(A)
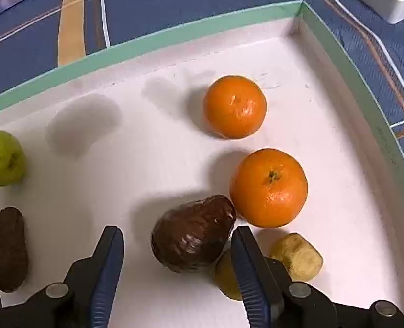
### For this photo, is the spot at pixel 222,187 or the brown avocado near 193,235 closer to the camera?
The brown avocado near 193,235

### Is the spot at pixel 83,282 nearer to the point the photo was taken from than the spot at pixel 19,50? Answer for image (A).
Yes

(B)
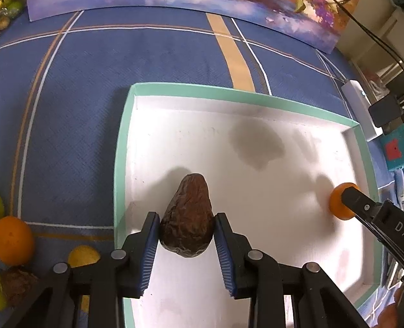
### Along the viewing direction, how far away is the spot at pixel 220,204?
14.7 cm

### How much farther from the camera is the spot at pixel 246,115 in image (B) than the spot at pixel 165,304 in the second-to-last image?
3.3 cm

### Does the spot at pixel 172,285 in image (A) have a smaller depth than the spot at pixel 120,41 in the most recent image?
Yes

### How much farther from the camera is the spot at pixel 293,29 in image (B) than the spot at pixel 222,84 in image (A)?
11.8 cm

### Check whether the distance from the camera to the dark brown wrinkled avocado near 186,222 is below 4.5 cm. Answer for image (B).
No

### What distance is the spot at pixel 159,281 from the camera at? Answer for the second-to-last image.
15.2 cm

